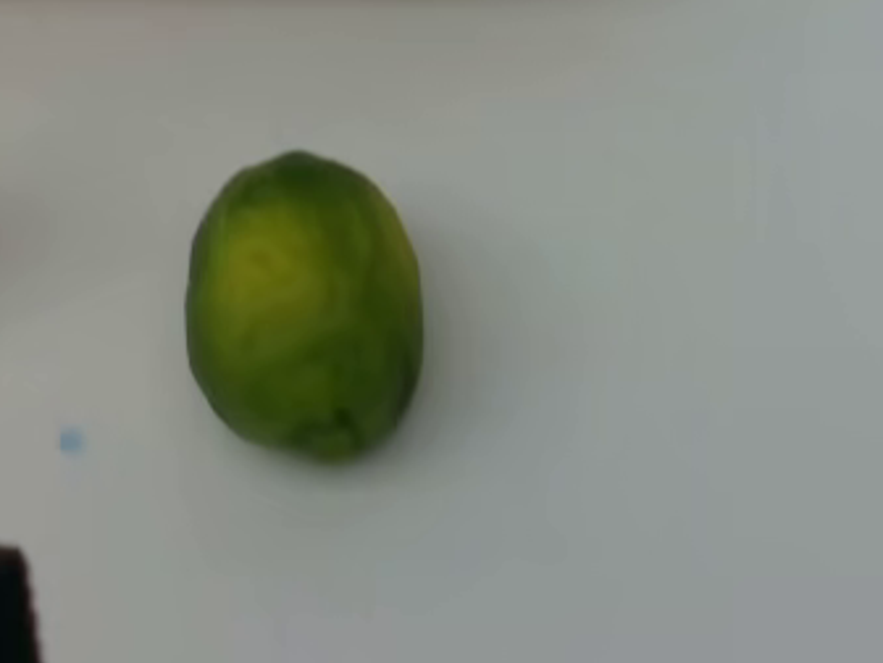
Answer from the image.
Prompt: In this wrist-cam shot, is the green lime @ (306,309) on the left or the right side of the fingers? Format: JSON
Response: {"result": "left"}

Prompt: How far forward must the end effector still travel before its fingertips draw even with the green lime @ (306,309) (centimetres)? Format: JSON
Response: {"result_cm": 24}

